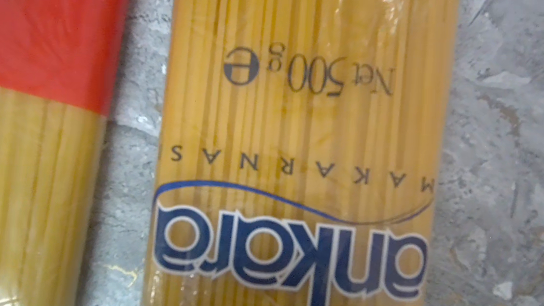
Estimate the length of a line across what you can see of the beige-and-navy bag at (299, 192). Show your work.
Real size ≈ 7.4 cm
Opposite edges: (157, 177), (433, 208)
Size in pixels = √((433 − 157)² + (208 − 177)²) = 278 px
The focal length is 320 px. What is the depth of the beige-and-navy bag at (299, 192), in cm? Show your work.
Depth = focal length × real size / size in pixels = 320 × 7.4 / 278 = 8.5 cm
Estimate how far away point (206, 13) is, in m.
0.085
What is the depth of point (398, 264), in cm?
8.5
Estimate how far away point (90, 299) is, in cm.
11.2
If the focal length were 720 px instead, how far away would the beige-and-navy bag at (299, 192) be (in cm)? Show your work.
Depth = focal length × real size / size in pixels = 720 × 7.4 / 278 = 19.2 cm
